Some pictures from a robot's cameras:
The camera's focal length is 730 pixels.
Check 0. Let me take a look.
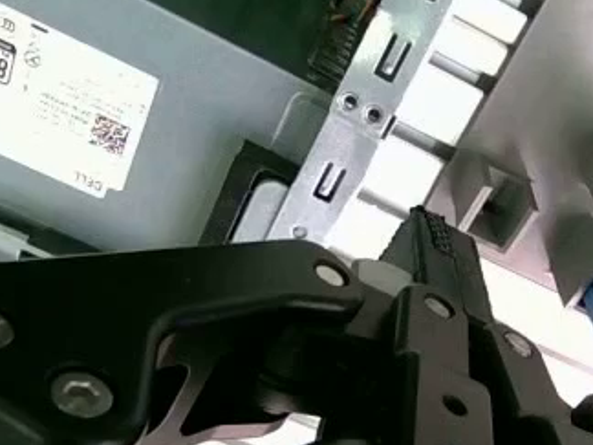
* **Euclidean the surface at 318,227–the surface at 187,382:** 11.3 cm.
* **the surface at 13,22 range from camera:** 20.8 cm.
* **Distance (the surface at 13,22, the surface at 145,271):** 13.6 cm.
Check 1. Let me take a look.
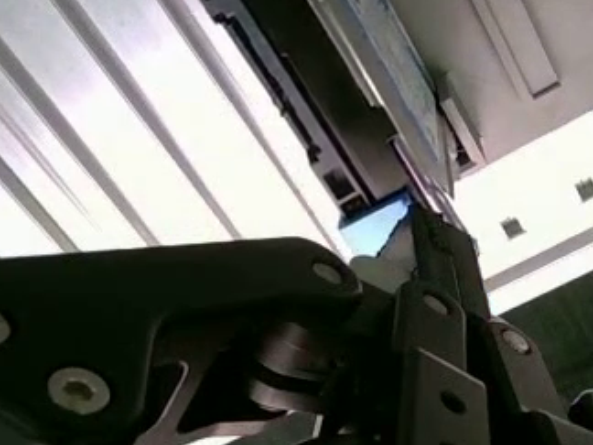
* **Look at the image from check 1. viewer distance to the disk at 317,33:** 17.2 cm.
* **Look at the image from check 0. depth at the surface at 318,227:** 20.7 cm.
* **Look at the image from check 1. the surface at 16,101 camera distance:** 35.3 cm.
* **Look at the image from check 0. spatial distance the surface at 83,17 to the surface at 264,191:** 6.5 cm.
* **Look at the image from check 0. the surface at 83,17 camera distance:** 20.5 cm.
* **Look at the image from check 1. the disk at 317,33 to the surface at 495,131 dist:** 17.1 cm.
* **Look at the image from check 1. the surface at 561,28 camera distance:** 30.0 cm.
